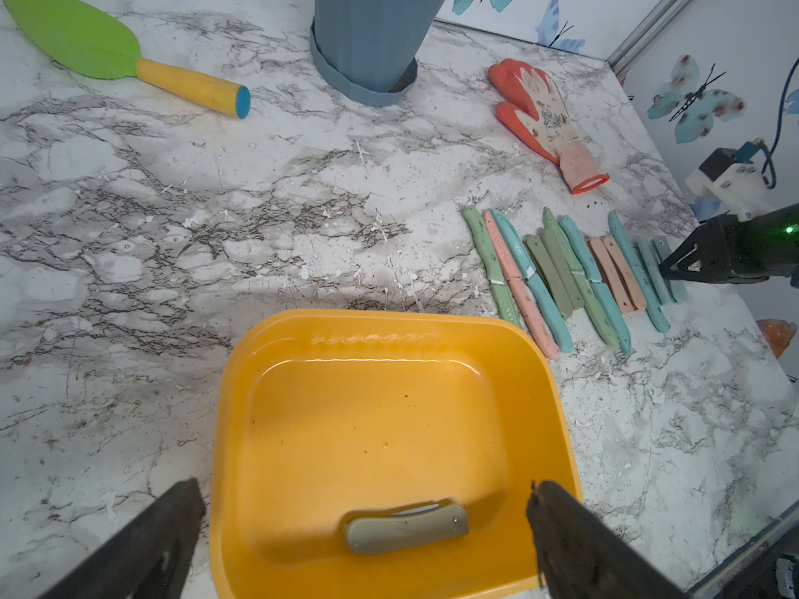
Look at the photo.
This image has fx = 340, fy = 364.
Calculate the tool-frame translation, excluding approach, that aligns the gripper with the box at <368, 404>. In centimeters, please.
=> Right: 0.8 cm and down: 10.3 cm.
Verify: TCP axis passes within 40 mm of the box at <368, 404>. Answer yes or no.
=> No.
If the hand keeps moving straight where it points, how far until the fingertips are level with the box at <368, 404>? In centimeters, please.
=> Approximately 14.8 cm.
